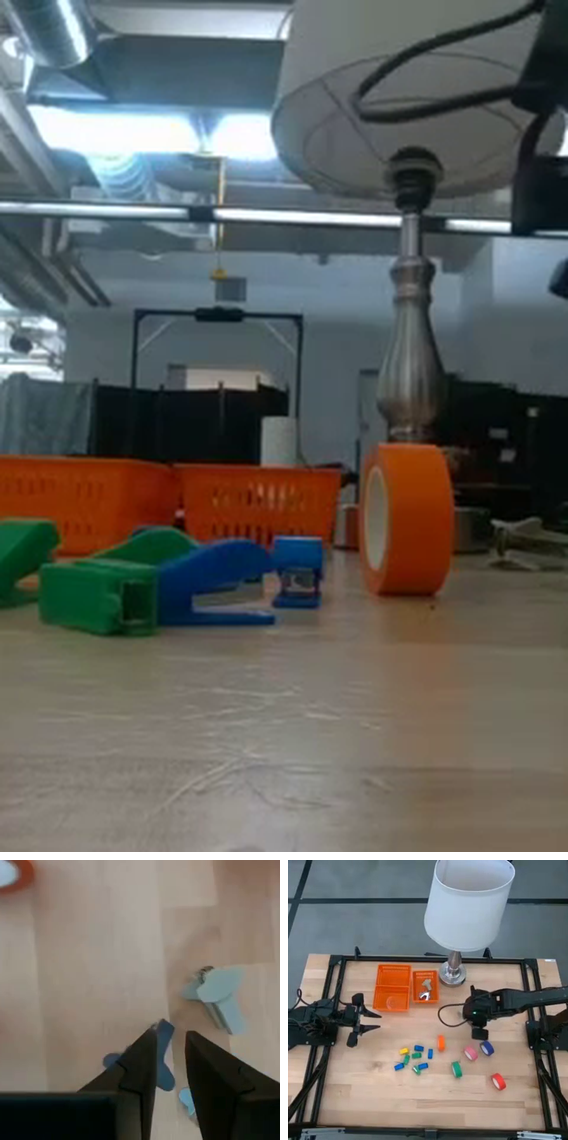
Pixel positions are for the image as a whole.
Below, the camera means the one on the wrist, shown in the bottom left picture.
Prompt: Could you estimate how far the staple remover at (165, 1064) is from the fingertips of the gripper?
[A] 3.6 inches [B] 5.7 inches
Response: [A]

